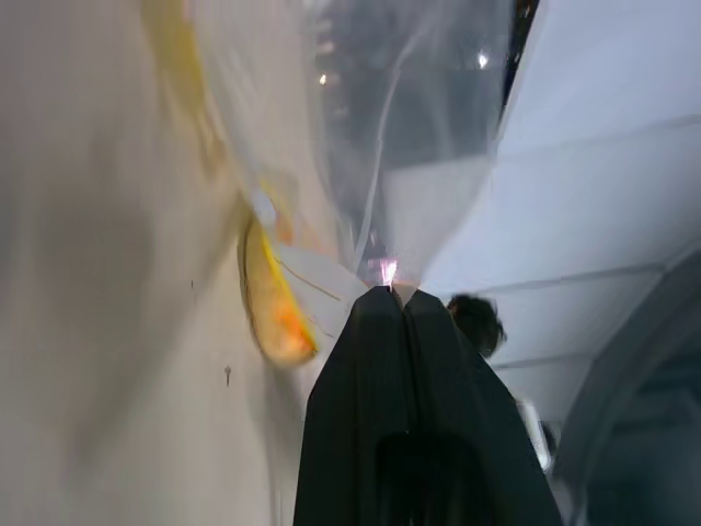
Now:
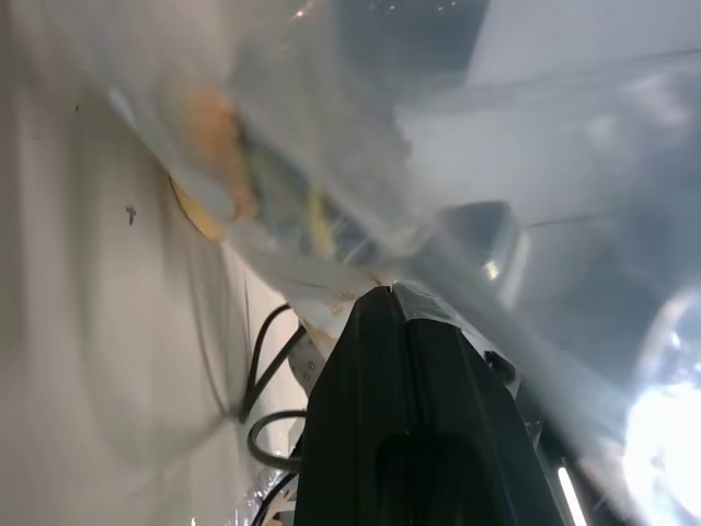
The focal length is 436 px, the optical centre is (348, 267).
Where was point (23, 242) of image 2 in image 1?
[157, 450]
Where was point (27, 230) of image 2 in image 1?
[159, 436]
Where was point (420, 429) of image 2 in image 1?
on the gripper
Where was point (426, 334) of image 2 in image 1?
on the gripper
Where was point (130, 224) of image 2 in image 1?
[228, 382]
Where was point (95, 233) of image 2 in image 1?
[202, 410]
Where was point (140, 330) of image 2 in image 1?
[232, 489]
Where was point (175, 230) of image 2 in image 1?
[255, 371]
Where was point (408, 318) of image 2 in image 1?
on the gripper
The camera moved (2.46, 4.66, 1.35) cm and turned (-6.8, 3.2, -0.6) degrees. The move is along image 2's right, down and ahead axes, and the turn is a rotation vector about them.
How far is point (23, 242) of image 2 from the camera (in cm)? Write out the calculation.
Same point in image 1: (157, 450)
Lens distortion: small
Without the rotation = (157, 450) rotated by (6.8, -3.2, 0.6) degrees = (134, 394)
Parallax in y = 394 - 242 = 152 px
Pixels from centre = 394 - 267 = 127 px
Depth = (focal length * move down - pixels from centre * move ahead) / parallax = (436 * 4.66 - 127 * 1.35) / 152 = (2031.76 - 171.45) / 152 = 1860.31 / 152 = 12.2 cm
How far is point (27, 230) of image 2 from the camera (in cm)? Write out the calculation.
Same point in image 1: (159, 436)
Lens distortion: small
Without the rotation = (159, 436) rotated by (6.8, -3.2, 0.6) degrees = (136, 380)
Parallax in y = 380 - 230 = 150 px
Pixels from centre = 380 - 267 = 113 px
Depth = (focal length * move down - pixels from centre * move ahead) / parallax = (436 * 4.66 - 113 * 1.35) / 150 = (2031.76 - 152.55) / 150 = 1879.21 / 150 = 12.5 cm
